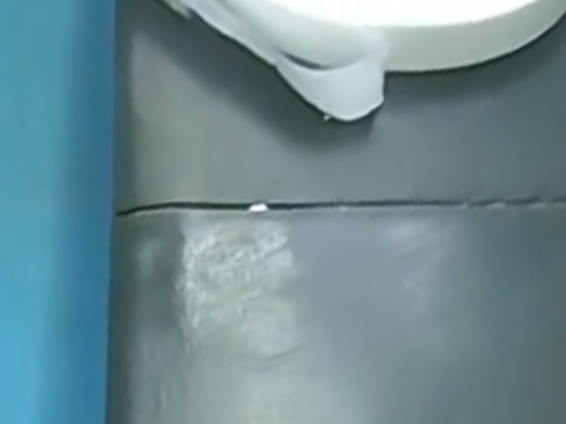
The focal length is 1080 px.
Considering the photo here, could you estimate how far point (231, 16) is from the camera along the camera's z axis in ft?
0.885

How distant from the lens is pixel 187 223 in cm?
23.4

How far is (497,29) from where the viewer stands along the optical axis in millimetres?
273

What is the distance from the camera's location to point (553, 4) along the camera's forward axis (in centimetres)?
27.9

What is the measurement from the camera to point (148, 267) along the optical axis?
0.744ft

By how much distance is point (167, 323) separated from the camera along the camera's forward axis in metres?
0.217

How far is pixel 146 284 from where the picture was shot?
0.223 m

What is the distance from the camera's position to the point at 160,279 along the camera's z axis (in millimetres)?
224
